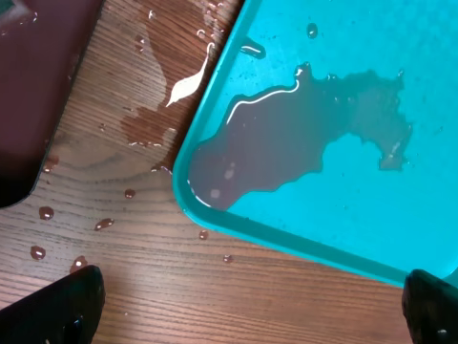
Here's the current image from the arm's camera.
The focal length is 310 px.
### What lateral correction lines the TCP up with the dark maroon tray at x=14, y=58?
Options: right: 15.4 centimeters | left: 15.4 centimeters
left: 15.4 centimeters

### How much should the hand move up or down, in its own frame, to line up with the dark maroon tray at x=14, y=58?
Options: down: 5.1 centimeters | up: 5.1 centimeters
up: 5.1 centimeters

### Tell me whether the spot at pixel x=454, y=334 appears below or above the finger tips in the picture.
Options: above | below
below

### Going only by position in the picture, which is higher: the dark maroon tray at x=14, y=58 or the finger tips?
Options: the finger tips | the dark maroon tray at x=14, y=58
the dark maroon tray at x=14, y=58

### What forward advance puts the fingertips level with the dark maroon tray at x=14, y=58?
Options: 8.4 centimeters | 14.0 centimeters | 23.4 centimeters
14.0 centimeters

